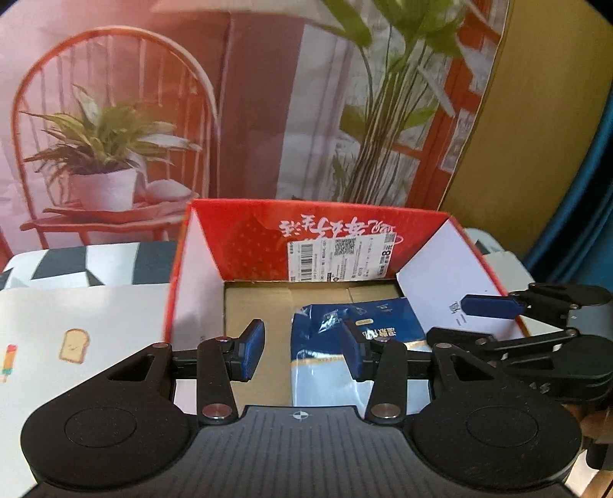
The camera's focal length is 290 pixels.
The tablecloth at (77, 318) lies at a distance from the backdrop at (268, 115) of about 40.8 centimetres.
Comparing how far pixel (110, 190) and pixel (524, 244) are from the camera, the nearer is pixel (110, 190).
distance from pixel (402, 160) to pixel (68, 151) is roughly 62.7 centimetres
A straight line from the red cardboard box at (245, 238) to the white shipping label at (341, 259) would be 11.6 centimetres long.
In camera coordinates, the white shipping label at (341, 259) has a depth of 33.9 centimetres.
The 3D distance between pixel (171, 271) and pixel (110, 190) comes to 23.2 centimetres.
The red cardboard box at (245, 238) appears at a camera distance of 29.9 centimetres.
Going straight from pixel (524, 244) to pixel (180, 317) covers 76.7 centimetres.
